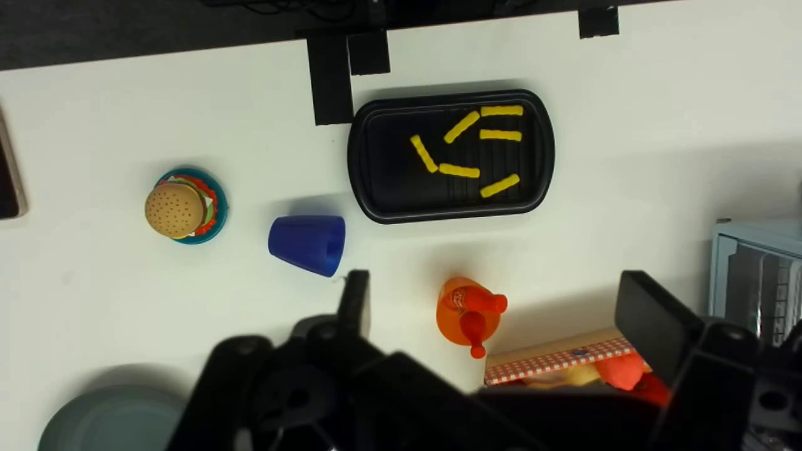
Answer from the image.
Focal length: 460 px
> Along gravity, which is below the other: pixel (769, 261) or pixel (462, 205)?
Pixel (462, 205)
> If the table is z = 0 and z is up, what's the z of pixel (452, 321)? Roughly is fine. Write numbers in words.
Seven centimetres
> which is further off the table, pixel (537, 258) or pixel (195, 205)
Pixel (195, 205)
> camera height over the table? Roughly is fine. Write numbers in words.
Sixty centimetres
